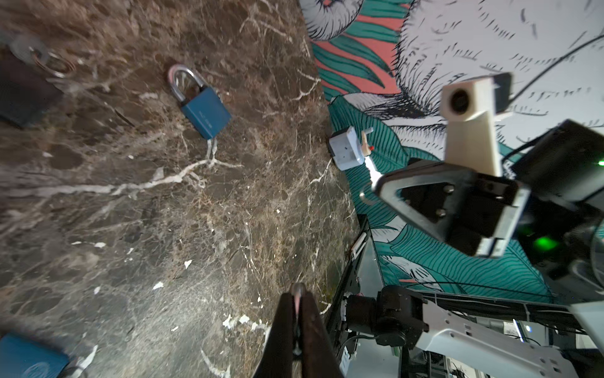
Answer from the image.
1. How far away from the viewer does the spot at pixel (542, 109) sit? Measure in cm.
42.7
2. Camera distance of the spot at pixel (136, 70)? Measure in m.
0.190
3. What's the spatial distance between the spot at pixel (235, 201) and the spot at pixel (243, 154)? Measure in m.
0.060
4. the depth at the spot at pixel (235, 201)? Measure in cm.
26.3
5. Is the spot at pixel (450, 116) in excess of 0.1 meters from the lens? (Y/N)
Y
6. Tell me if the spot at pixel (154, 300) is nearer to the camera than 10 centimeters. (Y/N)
N
